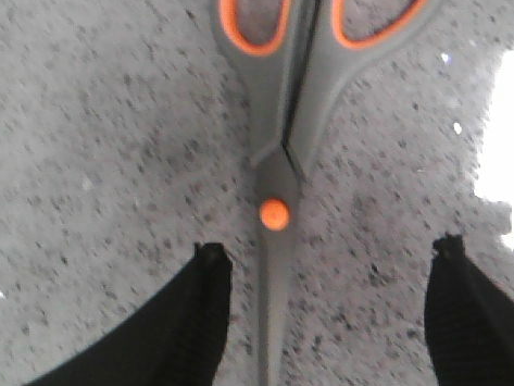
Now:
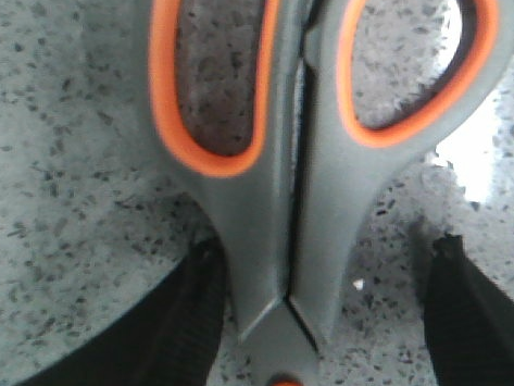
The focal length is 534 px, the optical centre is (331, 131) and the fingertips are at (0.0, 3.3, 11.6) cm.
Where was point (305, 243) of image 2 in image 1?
[300, 106]
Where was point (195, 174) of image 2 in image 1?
[238, 51]
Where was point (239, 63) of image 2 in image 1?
out of view
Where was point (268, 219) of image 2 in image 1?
[279, 88]
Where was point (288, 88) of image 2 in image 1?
[302, 4]
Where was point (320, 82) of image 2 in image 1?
[322, 1]
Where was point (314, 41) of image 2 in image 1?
out of view
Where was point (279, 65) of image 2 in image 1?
out of view
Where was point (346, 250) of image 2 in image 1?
[325, 115]
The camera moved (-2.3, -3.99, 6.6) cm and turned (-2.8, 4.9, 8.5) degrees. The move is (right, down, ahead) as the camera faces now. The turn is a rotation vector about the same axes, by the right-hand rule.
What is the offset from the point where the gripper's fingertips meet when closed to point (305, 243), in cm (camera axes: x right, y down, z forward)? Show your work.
Same point in image 1: (300, 106)
Lens distortion: small
Corrected for the turn = (300, 106) rotated by (2.8, -4.9, -8.5) degrees = (248, 88)
Disparity in y = 88 - 243 = -155 px
Pixels from centre = 88 - 131 = -43 px
Depth = (focal length × move down - pixels from centre × move ahead) / disparity = (534 × (-3.99) - (-43) × 6.6) / (-155) = (-2130.66 - (-283.8)) / (-155) = -1846.86 / (-155) = 11.9 cm
Right of the camera = (x - centre x) × depth / focal length = (305 - 331) × 11.9 / 534 = -0.6 cm
Down from the camera = (y - centre y) × depth / focal length = (243 - 131) × 11.9 / 534 = 2.5 cm
From the fingertips = (right, down, depth) - fingertips = (-0.6, 2.5, 11.9) - (0.0, 3.3, 11.6) = (-0.6, -0.8, 0.3) cm
Is that point where the fingertips would close? maybe
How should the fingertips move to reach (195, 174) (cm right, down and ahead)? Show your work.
Same point in image 1: (238, 51)
Lens distortion: small
Corrected for the turn = (238, 51) rotated by (2.8, -4.9, -8.5) degrees = (176, 41)
Disparity in y = 41 - 174 = -133 px
Pixels from centre = 41 - 131 = -90 px
Depth = (focal length × move down - pixels from centre × move ahead) / disparity = (534 × (-3.99) - (-90) × 6.6) / (-133) = (-2130.66 - (-594)) / (-133) = -1536.66 / (-133) = 11.6 cm
Right of the camera = (x - centre x) × depth / focal length = (195 - 331) × 11.6 / 534 = -3.0 cm
Down from the camera = (y - centre y) × depth / focal length = (174 - 131) × 11.6 / 534 = 0.9 cm
From the fingertips = (right, down, depth) - fingertips = (-3.0, 0.9, 11.6) - (0.0, 3.3, 11.6) = (-3.0, -2.4, 0.0) cm
Is that point where the fingertips would close? no
